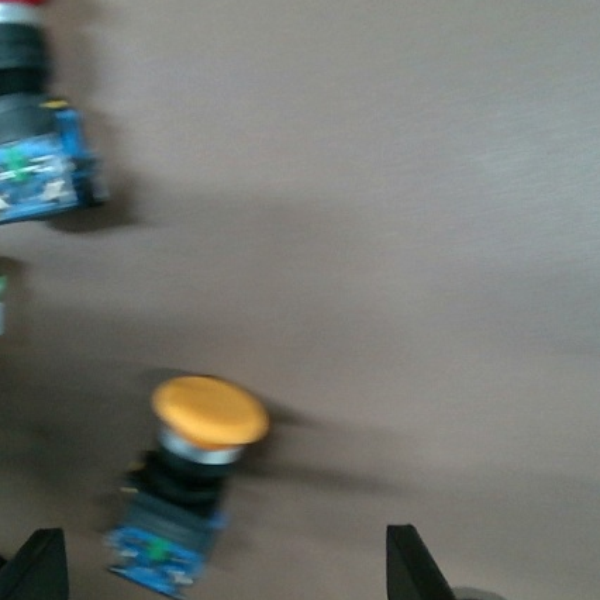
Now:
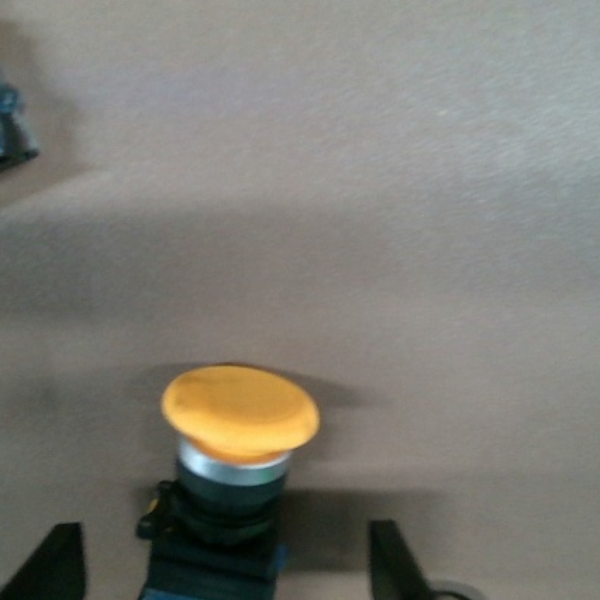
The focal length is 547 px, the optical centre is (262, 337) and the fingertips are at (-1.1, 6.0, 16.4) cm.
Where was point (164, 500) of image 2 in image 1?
[143, 463]
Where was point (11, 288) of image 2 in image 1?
[68, 292]
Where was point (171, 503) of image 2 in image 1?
[148, 466]
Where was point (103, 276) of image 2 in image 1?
[135, 297]
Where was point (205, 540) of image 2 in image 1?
[169, 496]
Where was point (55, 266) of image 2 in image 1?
[102, 283]
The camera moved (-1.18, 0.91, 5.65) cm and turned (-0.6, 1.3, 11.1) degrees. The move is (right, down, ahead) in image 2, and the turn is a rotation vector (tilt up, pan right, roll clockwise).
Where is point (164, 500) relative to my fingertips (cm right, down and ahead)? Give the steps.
Match in image 1: (143, 463)
Lens distortion: small
With the camera's turn undone = (143, 463) rotated by (0.6, -1.3, -11.1) degrees = (156, 479)
Parallax in y = 479 - 500 = -21 px
Pixels from centre = 479 - 337 = 142 px
Depth = (focal length * move down - pixels from centre * move ahead) / parallax = (547 * 0.91 - 142 * 5.65) / (-21) = (497.77 - 802.3) / (-21) = -304.53 / (-21) = 14.5 cm
Right of the camera = (x - centre x) * depth / focal length = (164 - 262) * 14.5 / 547 = -2.6 cm
Down from the camera = (y - centre y) * depth / focal length = (500 - 337) * 14.5 / 547 = 4.3 cm
Offset = (right, down, depth) - fingertips = (-2.6, 4.3, 14.5) - (-1.1, 6.0, 16.4) = (-1.5, -1.7, -1.9) cm
Between the fingers? no
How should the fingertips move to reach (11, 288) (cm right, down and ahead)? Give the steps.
Match in image 1: (68, 292)
Lens distortion: small
With the camera's turn undone = (68, 292) rotated by (0.6, -1.3, -11.1) degrees = (48, 326)
Parallax in y = 326 - 288 = 38 px
Pixels from centre = 326 - 337 = -11 px
Depth = (focal length * move down - pixels from centre * move ahead) / parallax = (547 * 0.91 - (-11) * 5.65) / 38 = (497.77 - (-62.15)) / 38 = 559.92 / 38 = 14.7 cm
Right of the camera = (x - centre x) * depth / focal length = (11 - 262) * 14.7 / 547 = -6.7 cm
Down from the camera = (y - centre y) * depth / focal length = (288 - 337) * 14.7 / 547 = -1.3 cm
Offset = (right, down, depth) - fingertips = (-6.7, -1.3, 14.7) - (-1.1, 6.0, 16.4) = (-5.6, -7.3, -1.7) cm
Between the fingers? no
